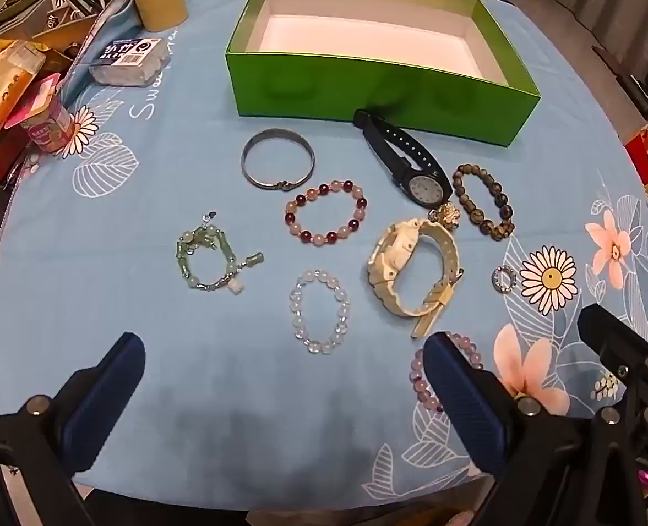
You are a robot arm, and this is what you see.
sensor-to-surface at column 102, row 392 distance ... 7.3 centimeters
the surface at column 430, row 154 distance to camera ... 26.3 centimeters
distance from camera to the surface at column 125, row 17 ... 29.6 centimeters
